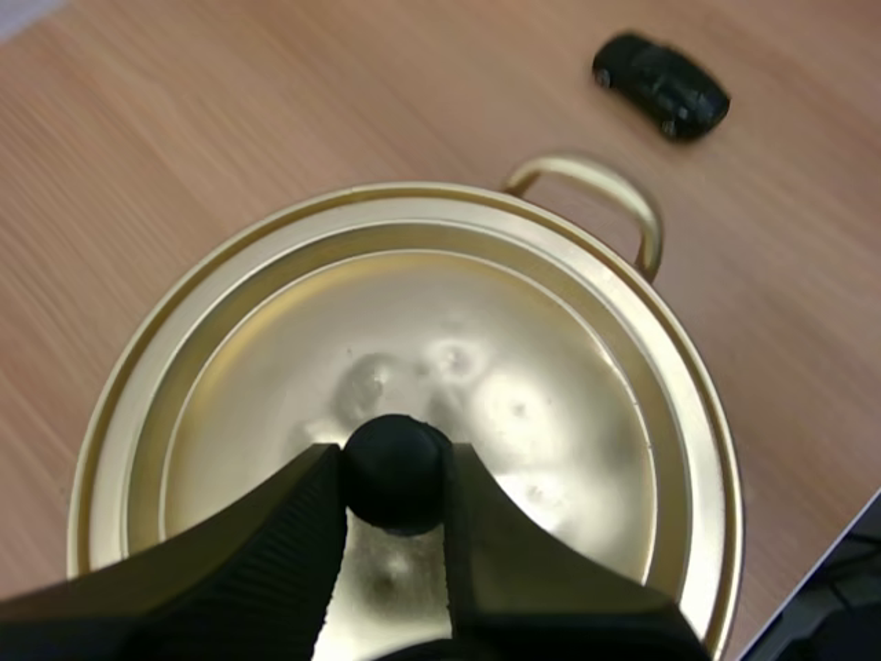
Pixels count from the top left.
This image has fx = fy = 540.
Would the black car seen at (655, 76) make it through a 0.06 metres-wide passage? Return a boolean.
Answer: True
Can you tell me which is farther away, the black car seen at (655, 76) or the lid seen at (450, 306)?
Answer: The more distant is the black car.
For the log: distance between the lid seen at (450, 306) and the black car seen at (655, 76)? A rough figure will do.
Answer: Roughly 17 centimetres in a straight line.
